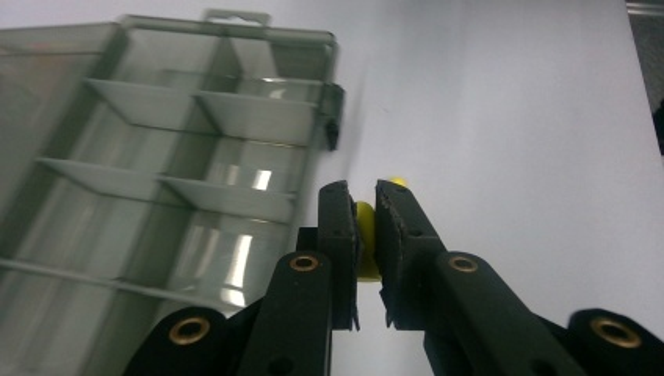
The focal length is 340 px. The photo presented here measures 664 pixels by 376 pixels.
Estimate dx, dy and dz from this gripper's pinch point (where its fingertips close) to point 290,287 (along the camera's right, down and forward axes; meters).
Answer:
(-0.017, 0.011, -0.052)

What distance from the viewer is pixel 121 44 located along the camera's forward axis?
204 mm

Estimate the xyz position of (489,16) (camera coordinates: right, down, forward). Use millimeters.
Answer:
(112, -123, 241)

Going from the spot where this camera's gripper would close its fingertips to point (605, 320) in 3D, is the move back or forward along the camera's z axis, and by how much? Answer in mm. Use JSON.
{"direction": "back", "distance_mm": 59}

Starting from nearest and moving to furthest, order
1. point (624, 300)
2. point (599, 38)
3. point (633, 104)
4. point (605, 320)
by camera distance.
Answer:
point (605, 320)
point (624, 300)
point (633, 104)
point (599, 38)

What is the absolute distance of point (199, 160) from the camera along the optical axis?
0.189 m

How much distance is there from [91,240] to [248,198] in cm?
10.2

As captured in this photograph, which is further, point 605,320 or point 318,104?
point 318,104

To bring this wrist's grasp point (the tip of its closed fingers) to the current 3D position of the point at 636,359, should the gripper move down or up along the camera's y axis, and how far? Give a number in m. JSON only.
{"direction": "down", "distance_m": 0.017}

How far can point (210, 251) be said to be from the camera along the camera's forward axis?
0.183 meters

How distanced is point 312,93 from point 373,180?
0.072 meters

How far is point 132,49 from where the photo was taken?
21.1cm

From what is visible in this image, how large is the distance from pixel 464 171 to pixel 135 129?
20.5 centimetres

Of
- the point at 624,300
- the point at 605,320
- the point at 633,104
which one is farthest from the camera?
the point at 633,104

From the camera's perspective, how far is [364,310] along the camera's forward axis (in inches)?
6.67

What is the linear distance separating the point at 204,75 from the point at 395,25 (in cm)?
14.0

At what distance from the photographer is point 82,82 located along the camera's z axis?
0.592 feet

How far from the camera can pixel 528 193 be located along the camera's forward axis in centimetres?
19.0

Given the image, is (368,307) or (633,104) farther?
(633,104)

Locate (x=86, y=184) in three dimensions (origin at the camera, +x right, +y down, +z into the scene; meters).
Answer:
(-0.134, -0.002, 0.184)

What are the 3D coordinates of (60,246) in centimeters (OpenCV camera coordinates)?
(-15.1, 3.2, 18.7)

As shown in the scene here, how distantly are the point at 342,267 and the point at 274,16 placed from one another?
23.2cm

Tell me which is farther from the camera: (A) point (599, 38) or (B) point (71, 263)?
(A) point (599, 38)

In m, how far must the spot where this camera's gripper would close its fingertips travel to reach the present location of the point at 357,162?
0.091

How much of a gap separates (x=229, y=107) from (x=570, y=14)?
24.4cm

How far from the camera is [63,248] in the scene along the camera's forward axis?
0.187 m

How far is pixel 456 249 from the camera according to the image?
17.9 cm
